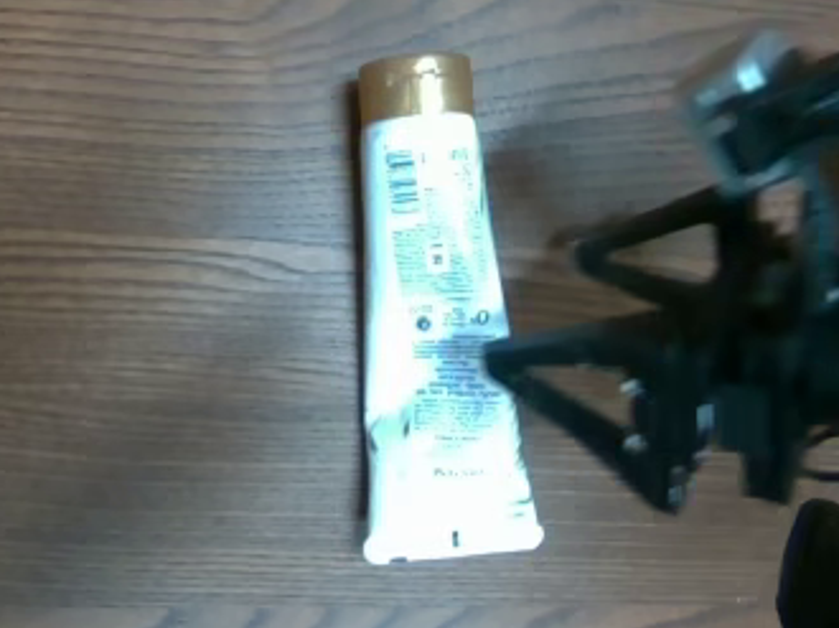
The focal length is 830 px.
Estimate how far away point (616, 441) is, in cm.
27.3
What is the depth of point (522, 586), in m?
0.375
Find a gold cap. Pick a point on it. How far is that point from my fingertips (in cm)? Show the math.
Where the fingertips would meet: at (324, 546), depth ≈ 9.5 cm
Gold cap: at (413, 85), depth ≈ 33.1 cm
Ahead = object depth - fingertip depth = 33.1 - 9.5 = 23.6 cm
Right of the fingertips ≈ 3.3 cm
Down from the fingertips ≈ -10.1 cm
Total distance = √(ahead² + right² + down²) = √(23.6² + 3.3² + (-10.1)²) = 25.9 cm
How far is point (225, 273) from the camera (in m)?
0.363
